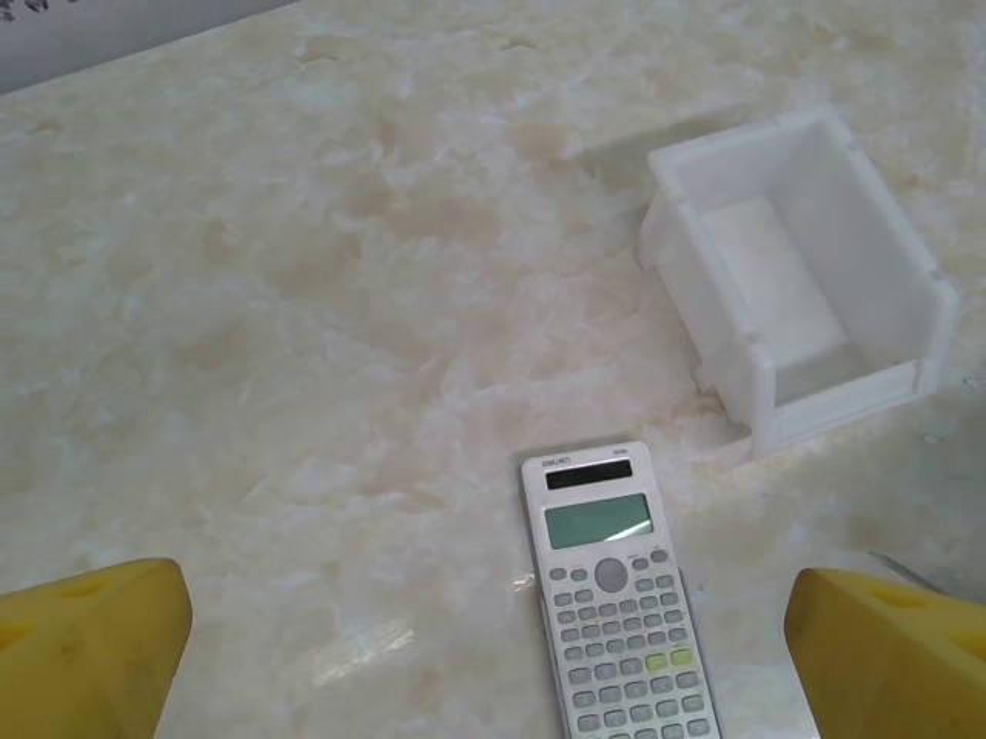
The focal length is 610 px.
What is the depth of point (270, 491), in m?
0.370
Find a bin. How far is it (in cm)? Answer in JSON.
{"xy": [834, 408], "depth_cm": 34.3}
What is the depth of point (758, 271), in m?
0.413
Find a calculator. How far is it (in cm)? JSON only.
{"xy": [617, 601], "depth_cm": 33.5}
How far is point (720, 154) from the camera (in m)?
0.360
